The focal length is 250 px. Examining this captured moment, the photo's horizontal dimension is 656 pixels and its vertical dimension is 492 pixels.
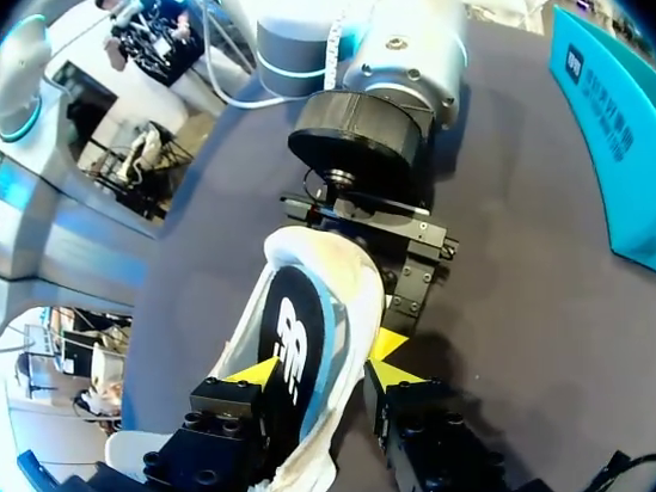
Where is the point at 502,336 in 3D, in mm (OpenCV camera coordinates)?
(142, 69, 158)

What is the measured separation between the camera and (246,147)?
0.36 m

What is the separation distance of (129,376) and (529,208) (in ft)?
2.03

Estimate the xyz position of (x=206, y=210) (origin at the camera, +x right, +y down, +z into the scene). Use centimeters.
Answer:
(-18.0, -5.5, 34.1)

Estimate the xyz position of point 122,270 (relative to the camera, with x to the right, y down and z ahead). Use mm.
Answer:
(-572, 54, 526)

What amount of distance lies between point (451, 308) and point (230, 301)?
0.747 ft

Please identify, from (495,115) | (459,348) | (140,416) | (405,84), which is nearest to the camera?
(405,84)

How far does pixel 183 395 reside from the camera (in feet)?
0.80

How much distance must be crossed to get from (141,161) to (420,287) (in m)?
2.05

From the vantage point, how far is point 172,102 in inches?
86.50

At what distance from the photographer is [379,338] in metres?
0.15

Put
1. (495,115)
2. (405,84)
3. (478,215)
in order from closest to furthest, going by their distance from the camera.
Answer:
1. (405,84)
2. (478,215)
3. (495,115)

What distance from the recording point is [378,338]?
14.7 centimetres

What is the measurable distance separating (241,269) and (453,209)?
23.2 centimetres

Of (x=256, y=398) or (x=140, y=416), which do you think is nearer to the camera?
(x=256, y=398)

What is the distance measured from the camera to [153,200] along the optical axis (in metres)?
1.84

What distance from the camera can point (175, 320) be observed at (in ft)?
0.95

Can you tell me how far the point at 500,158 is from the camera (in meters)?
0.21

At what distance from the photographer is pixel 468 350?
0.541 ft

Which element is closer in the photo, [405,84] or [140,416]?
[405,84]

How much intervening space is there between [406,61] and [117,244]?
0.76 meters

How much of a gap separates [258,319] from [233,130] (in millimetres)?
382
